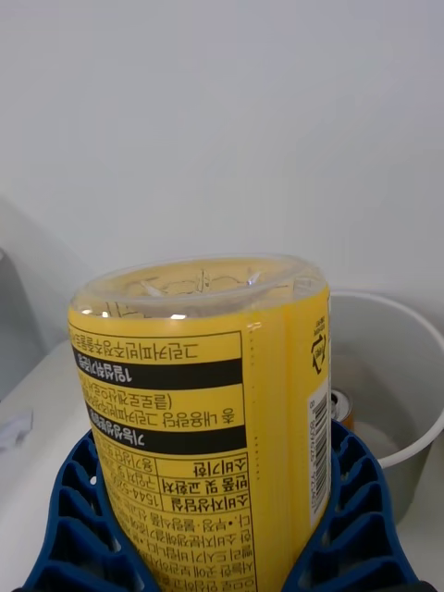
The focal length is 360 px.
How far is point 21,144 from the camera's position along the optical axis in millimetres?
559

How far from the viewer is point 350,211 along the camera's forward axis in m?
0.43

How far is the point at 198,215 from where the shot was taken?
0.51 meters

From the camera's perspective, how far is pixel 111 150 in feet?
1.66

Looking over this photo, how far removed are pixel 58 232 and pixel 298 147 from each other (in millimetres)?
447

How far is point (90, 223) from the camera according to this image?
0.60 m

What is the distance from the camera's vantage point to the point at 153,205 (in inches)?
21.01

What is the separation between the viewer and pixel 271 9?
0.35 m

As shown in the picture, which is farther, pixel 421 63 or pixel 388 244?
pixel 388 244

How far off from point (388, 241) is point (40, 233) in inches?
22.98

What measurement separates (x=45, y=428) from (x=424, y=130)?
706mm

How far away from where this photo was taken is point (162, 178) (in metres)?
0.50

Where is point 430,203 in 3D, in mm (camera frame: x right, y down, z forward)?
(227, -101, 390)

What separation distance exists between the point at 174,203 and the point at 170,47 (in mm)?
186

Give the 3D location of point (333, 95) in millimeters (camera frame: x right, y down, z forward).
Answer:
(116, -206, 369)

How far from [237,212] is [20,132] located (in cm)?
35.9

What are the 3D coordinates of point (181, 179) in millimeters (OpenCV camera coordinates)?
(-53, -159, 492)

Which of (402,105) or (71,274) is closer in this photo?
(402,105)

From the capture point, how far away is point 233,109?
0.41 meters

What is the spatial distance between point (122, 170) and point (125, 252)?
0.14m

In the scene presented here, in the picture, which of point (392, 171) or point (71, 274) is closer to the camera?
point (392, 171)

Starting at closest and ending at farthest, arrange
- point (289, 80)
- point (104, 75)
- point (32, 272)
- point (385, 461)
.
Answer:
point (385, 461) < point (289, 80) < point (104, 75) < point (32, 272)

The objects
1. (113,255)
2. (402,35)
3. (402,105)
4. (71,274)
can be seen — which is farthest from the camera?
(71,274)
